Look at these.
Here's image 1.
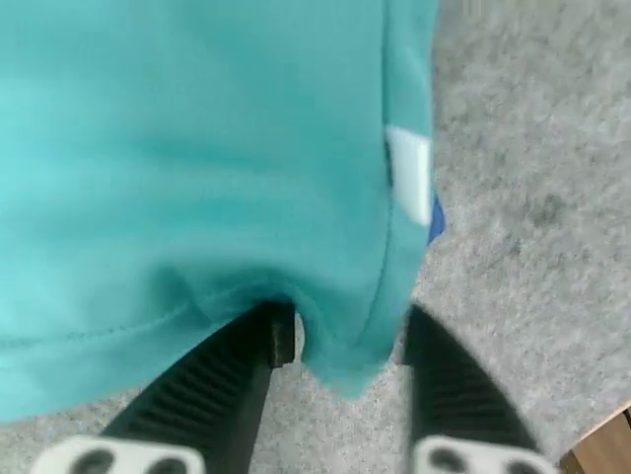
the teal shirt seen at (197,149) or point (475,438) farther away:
the teal shirt seen at (197,149)
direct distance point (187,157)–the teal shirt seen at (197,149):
0.4 cm
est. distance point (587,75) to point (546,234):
5.9 cm
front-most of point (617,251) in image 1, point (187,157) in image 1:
point (187,157) in image 1
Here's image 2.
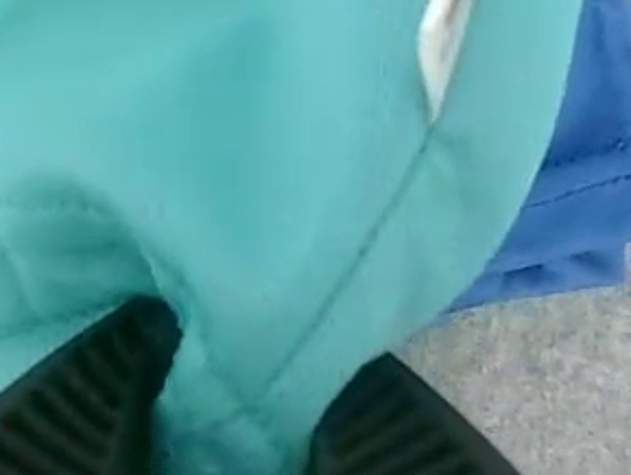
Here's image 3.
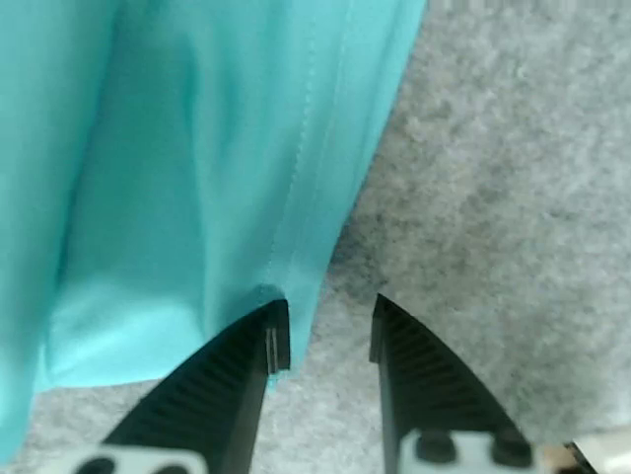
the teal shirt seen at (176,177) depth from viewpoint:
10.3 cm
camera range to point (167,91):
9.4 cm
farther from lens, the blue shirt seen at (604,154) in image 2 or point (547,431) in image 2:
point (547,431) in image 2
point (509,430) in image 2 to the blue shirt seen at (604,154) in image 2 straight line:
9.0 cm
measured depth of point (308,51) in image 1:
13.3 cm
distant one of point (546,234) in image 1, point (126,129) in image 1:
point (546,234) in image 1
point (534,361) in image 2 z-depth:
25.6 cm
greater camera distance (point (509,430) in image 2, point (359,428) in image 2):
point (509,430) in image 2
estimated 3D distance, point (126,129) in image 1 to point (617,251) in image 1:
18.6 cm
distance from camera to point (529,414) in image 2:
25.9 cm
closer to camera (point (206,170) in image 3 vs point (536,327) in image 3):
point (206,170) in image 3
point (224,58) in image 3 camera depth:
9.2 cm
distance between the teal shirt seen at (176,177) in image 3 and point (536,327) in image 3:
12.0 cm
